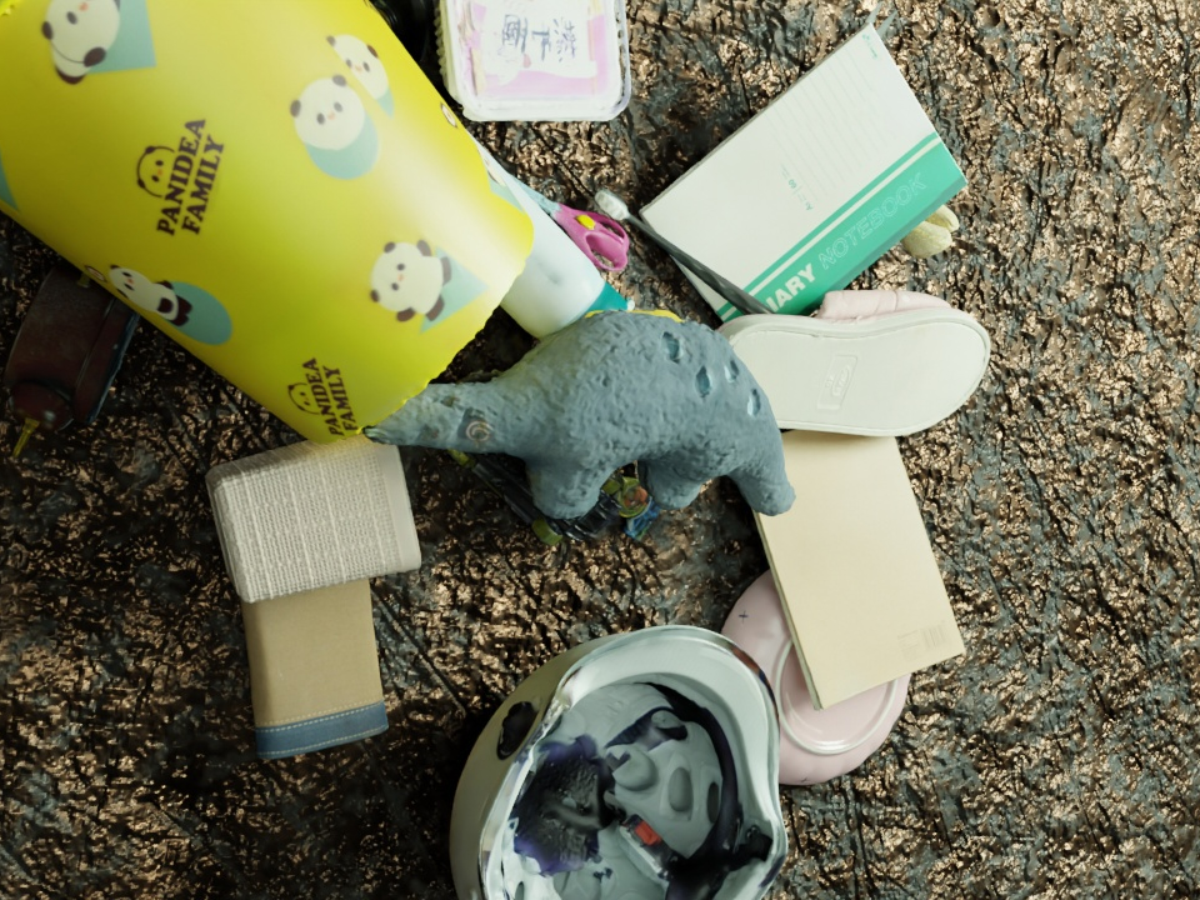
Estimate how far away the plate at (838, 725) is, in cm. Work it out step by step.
Opposite edges: (721, 630), (880, 746)
True size ≈ 15.8 cm
Size in pixels = √((880 - 721)² + (746 - 630)²) = 197 px
Focal length ≈ 1150 px
Depth = focal length · true size / size in pixels = 1150 · 15.8 / 197 = 92.2 cm
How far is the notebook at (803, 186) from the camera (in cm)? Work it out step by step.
Opposite edges: (658, 232), (886, 45)
True size ≈ 21.9 cm
Size in pixels = √((886 - 658)² + (232 - 45)²) = 295 px
Depth = focal length · true size / size in pixels = 1150 · 21.9 / 295 = 85.4 cm
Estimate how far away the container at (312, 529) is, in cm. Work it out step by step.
Opposite edges: (218, 535), (409, 494)
True size ≈ 12.3 cm
Size in pixels = √((409 - 218)² + (535 - 494)²) = 195 px
Depth = focal length · true size / size in pixels = 1150 · 12.3 / 195 = 72.5 cm
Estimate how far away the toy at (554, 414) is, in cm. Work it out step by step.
Opposite edges: (364, 433), (779, 428)
True size ≈ 26.8 cm
Size in pixels = √((779 - 364)² + (433 - 428)²) = 415 px
Depth = focal length · true size / size in pixels = 1150 · 26.8 / 415 = 74.3 cm
